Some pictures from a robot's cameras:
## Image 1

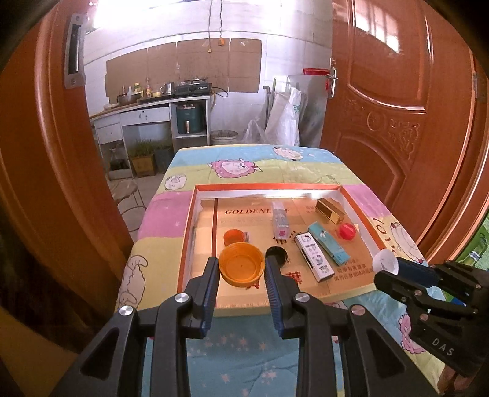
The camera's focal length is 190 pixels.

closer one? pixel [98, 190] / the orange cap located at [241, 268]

the orange cap located at [241, 268]

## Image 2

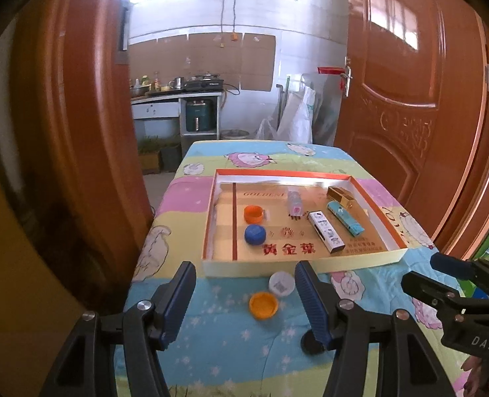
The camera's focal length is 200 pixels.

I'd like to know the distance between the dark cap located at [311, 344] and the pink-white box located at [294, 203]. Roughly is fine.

0.2 m

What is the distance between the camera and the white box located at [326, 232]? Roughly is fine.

0.3 m

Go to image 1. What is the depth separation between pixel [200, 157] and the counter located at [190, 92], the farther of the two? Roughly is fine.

0.7 m

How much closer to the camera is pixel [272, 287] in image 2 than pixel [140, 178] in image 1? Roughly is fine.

1.5 m

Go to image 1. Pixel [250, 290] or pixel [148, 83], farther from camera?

pixel [148, 83]

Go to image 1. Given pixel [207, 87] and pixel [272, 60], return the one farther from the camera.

pixel [272, 60]

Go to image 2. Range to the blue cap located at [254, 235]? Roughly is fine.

0.3 m

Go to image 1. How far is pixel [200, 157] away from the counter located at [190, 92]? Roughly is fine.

1.2 m

